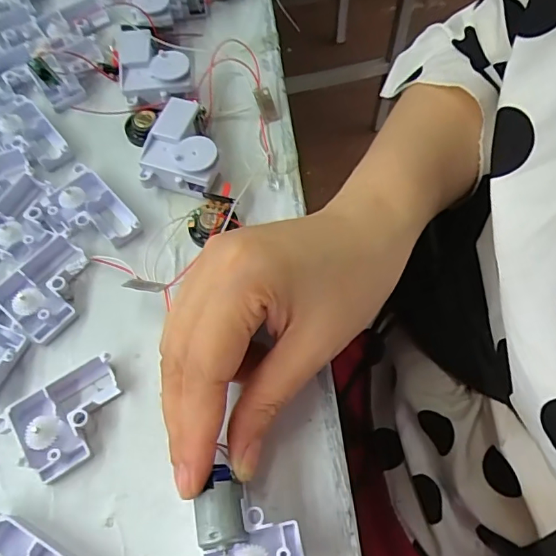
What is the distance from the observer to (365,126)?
1161 millimetres

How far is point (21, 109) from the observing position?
0.293 m

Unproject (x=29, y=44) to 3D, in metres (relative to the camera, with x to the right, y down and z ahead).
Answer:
(-0.155, -0.147, 0.312)

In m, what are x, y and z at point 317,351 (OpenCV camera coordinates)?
(0.015, 0.028, 0.192)

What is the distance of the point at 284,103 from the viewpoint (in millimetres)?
299

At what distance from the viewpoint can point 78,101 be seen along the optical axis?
303 mm

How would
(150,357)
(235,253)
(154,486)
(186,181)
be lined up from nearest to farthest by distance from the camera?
(235,253) → (154,486) → (150,357) → (186,181)

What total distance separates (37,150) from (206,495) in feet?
0.719

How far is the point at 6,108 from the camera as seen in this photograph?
29.7cm

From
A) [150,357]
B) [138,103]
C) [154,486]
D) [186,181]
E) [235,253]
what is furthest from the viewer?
[138,103]

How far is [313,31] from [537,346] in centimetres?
110.9

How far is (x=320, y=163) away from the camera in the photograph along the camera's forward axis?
1183 millimetres

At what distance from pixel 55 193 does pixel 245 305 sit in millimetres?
148

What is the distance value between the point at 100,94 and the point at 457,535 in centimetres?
37.4

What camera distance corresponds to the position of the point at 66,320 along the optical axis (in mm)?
237

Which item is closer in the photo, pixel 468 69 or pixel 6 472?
pixel 6 472

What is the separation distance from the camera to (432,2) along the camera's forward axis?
4.173ft

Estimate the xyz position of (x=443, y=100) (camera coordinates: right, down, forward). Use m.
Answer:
(0.097, -0.105, 0.294)

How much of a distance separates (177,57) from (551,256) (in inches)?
8.82

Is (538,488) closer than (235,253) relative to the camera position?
No

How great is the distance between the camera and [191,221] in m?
0.259

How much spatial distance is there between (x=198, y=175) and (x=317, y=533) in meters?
0.172

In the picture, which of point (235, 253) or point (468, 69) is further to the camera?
point (468, 69)
